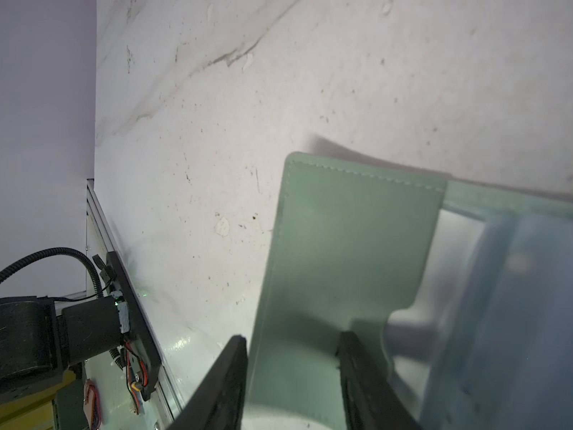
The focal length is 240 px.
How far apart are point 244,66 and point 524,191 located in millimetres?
131

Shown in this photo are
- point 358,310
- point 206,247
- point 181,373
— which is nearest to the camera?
point 358,310

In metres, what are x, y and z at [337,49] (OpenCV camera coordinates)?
(0.020, -0.060, 0.092)

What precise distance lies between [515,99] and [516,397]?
0.245 ft

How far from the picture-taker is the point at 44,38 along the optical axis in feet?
1.179

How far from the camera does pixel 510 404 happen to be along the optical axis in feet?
0.219

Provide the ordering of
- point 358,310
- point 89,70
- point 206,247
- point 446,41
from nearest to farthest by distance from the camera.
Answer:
point 446,41 < point 358,310 < point 206,247 < point 89,70

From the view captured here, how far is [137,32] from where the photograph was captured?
243mm

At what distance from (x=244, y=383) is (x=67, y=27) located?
0.527 m

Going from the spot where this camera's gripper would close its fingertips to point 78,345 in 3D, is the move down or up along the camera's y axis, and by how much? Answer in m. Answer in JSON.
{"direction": "down", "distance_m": 0.087}

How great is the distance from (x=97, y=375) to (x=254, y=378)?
2.115 ft

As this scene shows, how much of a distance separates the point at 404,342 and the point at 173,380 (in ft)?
0.801

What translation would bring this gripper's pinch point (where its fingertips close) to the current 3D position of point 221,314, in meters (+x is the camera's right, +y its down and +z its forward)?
(-0.047, 0.015, 0.073)

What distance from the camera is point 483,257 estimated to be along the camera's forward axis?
0.223 feet

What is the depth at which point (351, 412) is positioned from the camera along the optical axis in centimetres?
8.5

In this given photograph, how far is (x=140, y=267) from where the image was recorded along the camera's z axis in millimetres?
291

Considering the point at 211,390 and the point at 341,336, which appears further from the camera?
the point at 341,336

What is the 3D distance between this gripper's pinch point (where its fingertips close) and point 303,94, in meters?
0.099

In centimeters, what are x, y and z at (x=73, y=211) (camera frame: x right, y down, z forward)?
(-44.8, -0.7, 51.8)

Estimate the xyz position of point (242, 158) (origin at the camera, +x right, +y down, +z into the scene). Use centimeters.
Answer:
(-2.5, -3.0, 13.9)

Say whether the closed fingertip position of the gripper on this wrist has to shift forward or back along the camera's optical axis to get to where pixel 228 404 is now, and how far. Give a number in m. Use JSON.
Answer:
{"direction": "back", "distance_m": 0.023}

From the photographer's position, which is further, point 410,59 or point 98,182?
point 98,182

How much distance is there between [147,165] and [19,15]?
0.324 meters

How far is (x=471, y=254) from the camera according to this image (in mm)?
70

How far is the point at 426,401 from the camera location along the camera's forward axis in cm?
8.2

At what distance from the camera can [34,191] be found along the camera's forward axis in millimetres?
459

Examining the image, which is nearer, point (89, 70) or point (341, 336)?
point (341, 336)
